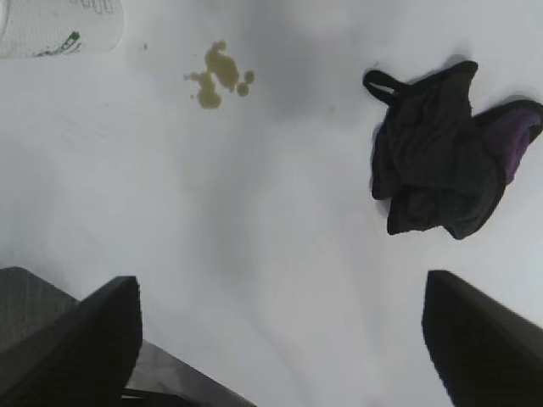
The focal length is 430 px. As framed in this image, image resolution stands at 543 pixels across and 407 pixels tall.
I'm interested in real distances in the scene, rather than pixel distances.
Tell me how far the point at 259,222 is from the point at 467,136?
16.5 centimetres

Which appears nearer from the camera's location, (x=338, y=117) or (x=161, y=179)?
(x=338, y=117)

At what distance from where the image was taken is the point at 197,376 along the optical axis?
40.1cm

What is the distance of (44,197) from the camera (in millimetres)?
428

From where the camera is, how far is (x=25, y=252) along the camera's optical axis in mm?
454

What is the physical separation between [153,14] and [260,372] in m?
0.305

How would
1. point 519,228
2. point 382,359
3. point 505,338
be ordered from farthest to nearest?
point 382,359 → point 519,228 → point 505,338

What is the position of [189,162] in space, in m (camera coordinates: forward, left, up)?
(0.361, 0.070, 0.026)

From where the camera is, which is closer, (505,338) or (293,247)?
(505,338)

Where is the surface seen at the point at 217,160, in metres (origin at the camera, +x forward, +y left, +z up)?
(0.351, 0.046, 0.027)

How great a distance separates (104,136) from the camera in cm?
39.0

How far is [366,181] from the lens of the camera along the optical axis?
12.12 inches

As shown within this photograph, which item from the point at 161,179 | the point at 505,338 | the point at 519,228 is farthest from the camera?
the point at 161,179

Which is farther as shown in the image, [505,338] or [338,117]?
[338,117]

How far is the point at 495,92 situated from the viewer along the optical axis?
0.264 meters

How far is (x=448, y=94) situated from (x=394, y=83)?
3.7 centimetres

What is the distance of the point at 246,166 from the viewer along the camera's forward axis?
1.121 ft

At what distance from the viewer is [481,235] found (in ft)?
0.940

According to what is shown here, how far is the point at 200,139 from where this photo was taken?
1.159 feet

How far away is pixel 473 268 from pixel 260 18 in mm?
227

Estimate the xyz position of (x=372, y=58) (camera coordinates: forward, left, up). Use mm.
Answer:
(289, -65, 90)

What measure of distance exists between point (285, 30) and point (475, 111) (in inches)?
5.46

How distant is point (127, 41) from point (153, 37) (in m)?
0.026
